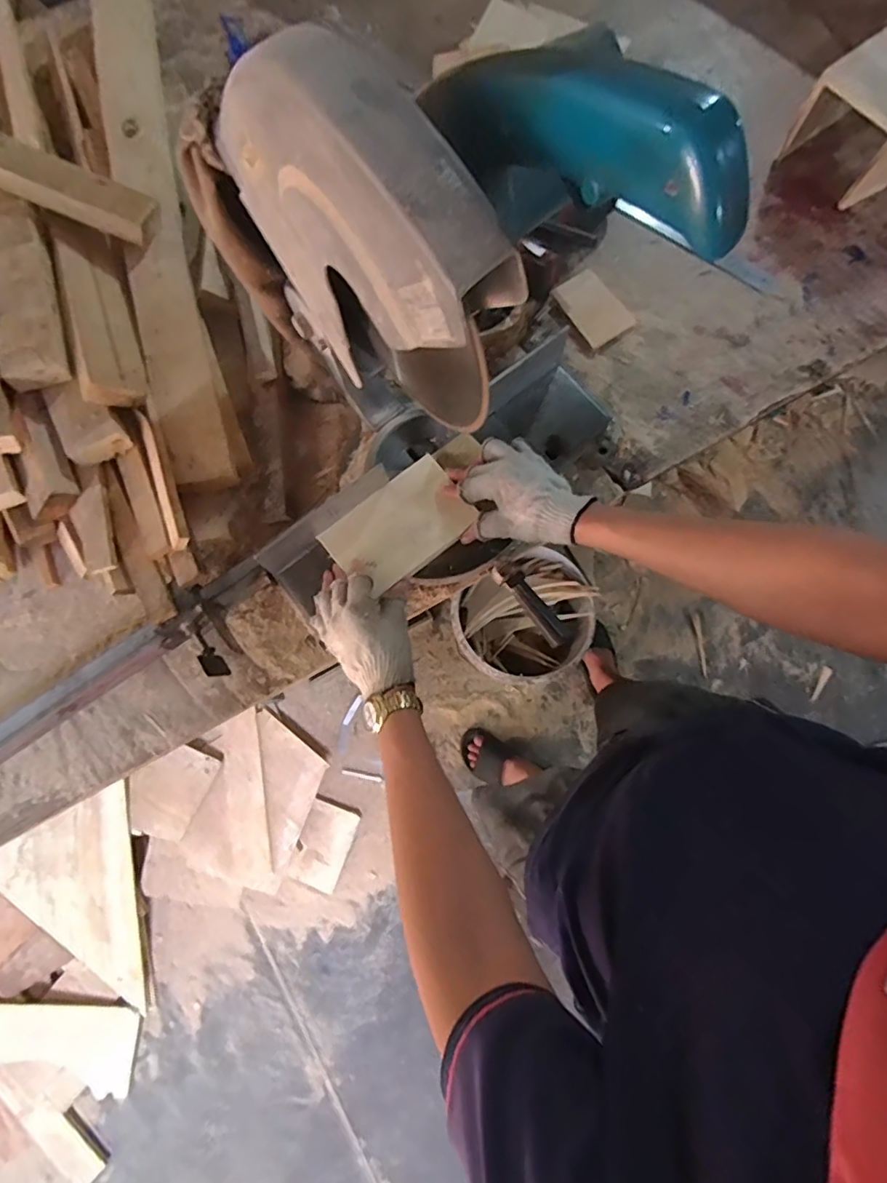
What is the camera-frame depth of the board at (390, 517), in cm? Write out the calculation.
Opposite edges: (334, 561), (481, 448)
Actual span parallel to the image plane ≈ 21.9 cm
Span in the image = √((481 − 334)² + (561 − 448)²) = 185 px
Focal length ≈ 540 px
Depth = focal length × actual span / span in the image = 540 × 21.9 / 185 = 63.9 cm
